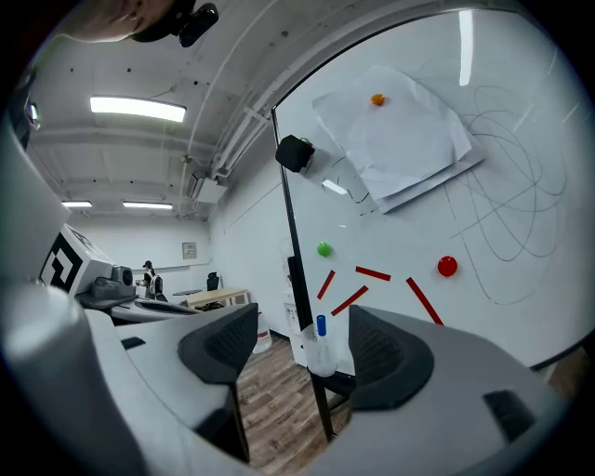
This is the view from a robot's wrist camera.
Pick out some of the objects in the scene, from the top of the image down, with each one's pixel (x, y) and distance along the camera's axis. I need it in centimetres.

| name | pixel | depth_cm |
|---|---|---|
| black whiteboard eraser | [294, 153] | 28.9 |
| green round magnet | [323, 249] | 28.5 |
| wooden table | [230, 296] | 220.9 |

